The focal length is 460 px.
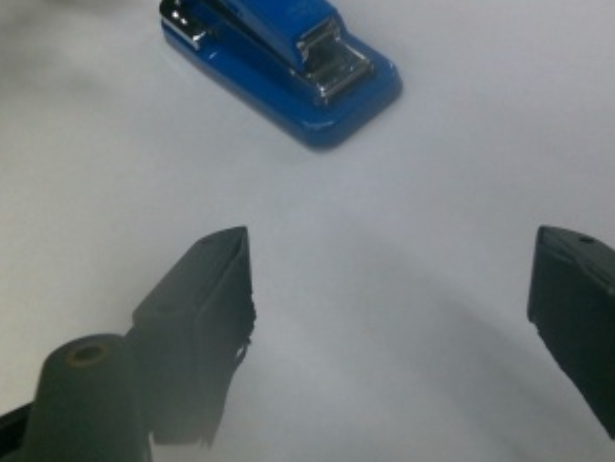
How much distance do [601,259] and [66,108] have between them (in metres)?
0.236

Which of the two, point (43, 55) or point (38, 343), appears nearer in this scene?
point (38, 343)

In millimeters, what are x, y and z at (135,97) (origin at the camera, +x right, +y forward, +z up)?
(-80, 221, 63)

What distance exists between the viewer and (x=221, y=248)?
0.090m

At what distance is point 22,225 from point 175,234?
0.071 metres

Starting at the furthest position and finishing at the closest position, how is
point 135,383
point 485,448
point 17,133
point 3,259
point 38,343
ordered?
point 17,133, point 3,259, point 38,343, point 485,448, point 135,383

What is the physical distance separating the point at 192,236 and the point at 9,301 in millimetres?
72

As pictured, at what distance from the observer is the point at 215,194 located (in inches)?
7.08

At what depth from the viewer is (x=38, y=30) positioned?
0.273 m

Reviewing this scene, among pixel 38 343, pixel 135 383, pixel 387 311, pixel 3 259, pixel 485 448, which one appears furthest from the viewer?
pixel 3 259

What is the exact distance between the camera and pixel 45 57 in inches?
10.09

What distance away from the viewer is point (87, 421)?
56mm

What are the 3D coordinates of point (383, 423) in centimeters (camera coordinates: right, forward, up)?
(2.1, 12.4, -5.3)

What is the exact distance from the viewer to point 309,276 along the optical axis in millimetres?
152

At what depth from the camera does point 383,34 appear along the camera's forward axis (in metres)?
0.202

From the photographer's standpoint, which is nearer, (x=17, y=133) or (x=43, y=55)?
(x=17, y=133)

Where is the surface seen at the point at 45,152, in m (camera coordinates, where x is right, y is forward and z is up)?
(-0.118, 0.217, 0.036)

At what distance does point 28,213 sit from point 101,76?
79 mm

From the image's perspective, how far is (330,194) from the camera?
166mm

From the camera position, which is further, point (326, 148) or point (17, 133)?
point (17, 133)

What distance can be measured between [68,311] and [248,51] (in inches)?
4.88

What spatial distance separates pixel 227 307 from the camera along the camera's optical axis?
0.267 feet
